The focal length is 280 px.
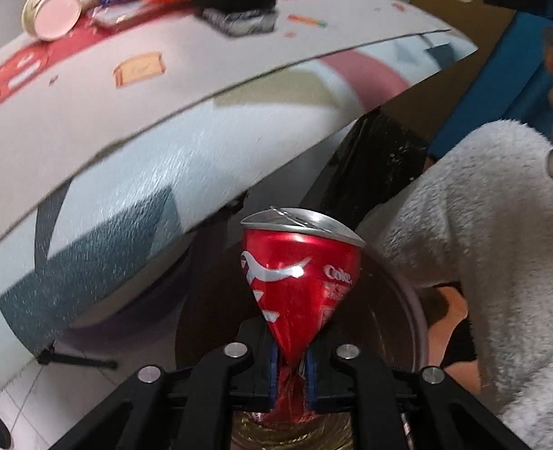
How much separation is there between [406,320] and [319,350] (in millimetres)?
243

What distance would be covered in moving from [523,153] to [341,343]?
0.28 meters

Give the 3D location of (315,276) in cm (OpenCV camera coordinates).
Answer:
(1.3, 1.7, 9.2)

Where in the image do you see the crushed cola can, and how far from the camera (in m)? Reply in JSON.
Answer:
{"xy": [300, 281], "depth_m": 0.092}

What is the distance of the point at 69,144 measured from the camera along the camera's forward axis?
0.13m

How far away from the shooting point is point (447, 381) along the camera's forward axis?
0.195 feet

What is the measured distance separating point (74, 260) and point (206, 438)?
104 millimetres

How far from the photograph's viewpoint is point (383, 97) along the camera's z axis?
0.20 metres

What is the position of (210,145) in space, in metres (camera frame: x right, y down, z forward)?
(-0.036, -0.043, 0.146)

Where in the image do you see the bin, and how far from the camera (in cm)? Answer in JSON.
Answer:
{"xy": [410, 332], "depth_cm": 27.2}

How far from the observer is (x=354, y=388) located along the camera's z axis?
0.06 meters

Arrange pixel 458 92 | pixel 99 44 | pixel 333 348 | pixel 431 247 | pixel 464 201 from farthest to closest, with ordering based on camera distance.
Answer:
1. pixel 458 92
2. pixel 431 247
3. pixel 464 201
4. pixel 99 44
5. pixel 333 348

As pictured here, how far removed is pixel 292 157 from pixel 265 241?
3.14 inches

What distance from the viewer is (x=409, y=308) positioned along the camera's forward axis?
0.28m

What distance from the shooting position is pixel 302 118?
17.0 cm

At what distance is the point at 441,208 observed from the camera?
295 mm

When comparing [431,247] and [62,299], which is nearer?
[62,299]

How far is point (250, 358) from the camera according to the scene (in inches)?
3.05

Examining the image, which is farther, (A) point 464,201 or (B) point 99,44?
(A) point 464,201
